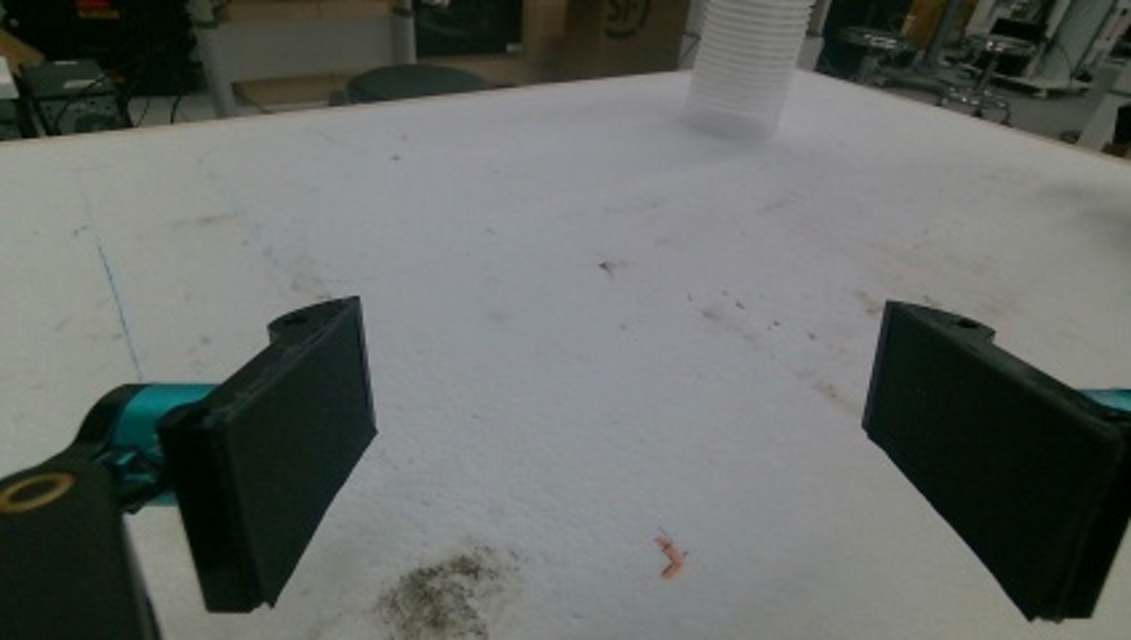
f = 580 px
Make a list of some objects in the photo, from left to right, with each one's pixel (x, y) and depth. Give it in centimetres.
cardboard box: [305, 89]; 176.8 cm
black stool: [398, 81]; 118.6 cm
stacked clear plastic cups: [745, 62]; 39.0 cm
black stool: [878, 46]; 268.3 cm
black stool: [980, 97]; 308.3 cm

